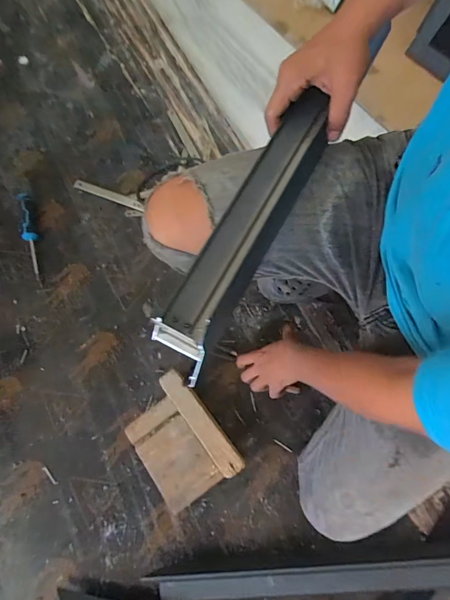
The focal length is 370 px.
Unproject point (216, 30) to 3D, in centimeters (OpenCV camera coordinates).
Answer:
(-2.3, -74.3, 102.8)

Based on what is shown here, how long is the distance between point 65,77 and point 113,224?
49.0cm

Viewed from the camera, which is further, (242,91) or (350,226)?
(242,91)

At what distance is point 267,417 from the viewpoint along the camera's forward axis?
692 mm

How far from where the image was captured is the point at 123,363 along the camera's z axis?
737 mm

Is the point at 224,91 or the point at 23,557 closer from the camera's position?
the point at 23,557

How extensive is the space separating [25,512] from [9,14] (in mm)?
1316

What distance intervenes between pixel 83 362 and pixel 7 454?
0.22 metres

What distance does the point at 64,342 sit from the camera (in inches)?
29.91

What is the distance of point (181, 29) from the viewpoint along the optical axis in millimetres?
1033

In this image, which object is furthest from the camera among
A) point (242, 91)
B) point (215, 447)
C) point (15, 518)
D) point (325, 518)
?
point (242, 91)

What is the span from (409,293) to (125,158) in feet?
2.44

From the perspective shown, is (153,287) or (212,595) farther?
(153,287)

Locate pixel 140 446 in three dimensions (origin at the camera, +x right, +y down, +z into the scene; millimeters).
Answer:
(-145, 251, 639)

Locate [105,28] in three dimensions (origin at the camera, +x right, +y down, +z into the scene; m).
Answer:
(-0.336, -0.761, 1.042)

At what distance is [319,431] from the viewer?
562mm

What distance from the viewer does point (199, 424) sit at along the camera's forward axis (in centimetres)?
62.1

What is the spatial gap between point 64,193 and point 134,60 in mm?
443

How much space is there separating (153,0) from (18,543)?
1.38 m

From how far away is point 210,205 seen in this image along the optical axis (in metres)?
0.41

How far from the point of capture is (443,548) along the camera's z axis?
55.4 cm

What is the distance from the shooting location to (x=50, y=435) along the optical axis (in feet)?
2.31

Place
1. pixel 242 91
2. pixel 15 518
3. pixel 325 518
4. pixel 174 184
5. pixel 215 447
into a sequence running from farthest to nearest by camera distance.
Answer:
pixel 242 91 → pixel 15 518 → pixel 215 447 → pixel 325 518 → pixel 174 184
